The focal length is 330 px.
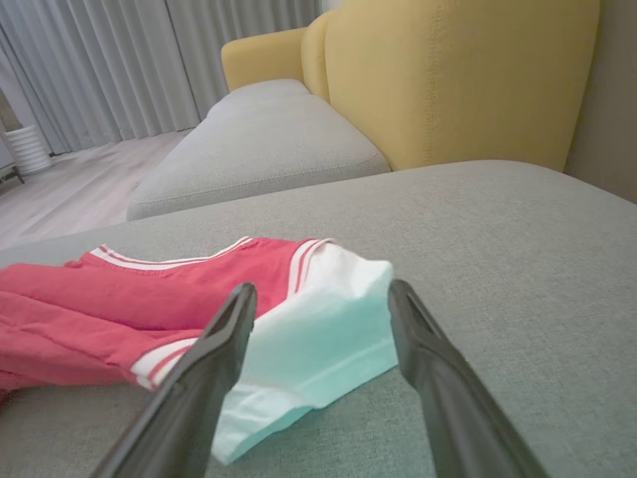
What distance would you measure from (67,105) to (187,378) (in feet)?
14.463

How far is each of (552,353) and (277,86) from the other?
2.244 metres

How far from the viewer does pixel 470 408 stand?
63mm

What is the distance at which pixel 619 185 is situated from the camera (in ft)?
1.798

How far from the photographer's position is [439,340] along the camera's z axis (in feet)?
0.266

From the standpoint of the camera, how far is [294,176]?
2.156 ft

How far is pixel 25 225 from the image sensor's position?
1.704 m

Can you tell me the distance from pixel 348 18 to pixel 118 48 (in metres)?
3.250

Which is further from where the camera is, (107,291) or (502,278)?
(502,278)

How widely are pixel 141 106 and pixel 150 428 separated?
13.604 ft

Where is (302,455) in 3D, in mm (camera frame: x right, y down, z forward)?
(-8, 106, 152)

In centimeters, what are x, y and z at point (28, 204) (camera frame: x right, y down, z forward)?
(-187.2, -22.7, 207.3)

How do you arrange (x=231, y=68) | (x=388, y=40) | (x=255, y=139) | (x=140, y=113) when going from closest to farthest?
(x=388, y=40), (x=255, y=139), (x=231, y=68), (x=140, y=113)

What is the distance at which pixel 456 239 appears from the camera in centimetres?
28.5

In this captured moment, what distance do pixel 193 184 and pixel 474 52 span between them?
0.542 m

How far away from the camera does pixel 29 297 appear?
0.191 m

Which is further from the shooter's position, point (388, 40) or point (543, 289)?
point (388, 40)

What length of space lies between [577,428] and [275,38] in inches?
118.50

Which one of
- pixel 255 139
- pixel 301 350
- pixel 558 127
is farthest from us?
pixel 255 139

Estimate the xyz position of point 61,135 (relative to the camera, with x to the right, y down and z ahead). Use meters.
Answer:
(-2.746, -1.104, 3.501)

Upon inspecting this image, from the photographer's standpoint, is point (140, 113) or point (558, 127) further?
point (140, 113)

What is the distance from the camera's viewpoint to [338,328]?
169 millimetres

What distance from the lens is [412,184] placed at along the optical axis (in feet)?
1.359
